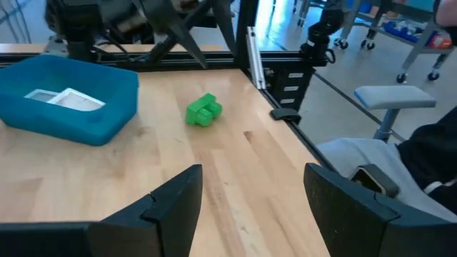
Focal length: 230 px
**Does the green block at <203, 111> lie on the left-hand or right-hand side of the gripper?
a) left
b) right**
a) left

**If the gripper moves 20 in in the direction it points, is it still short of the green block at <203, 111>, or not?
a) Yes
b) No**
b) No

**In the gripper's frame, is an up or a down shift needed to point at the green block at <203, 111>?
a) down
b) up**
a) down

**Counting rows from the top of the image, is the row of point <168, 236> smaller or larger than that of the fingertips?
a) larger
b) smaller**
a) larger

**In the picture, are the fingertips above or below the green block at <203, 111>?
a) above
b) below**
b) below

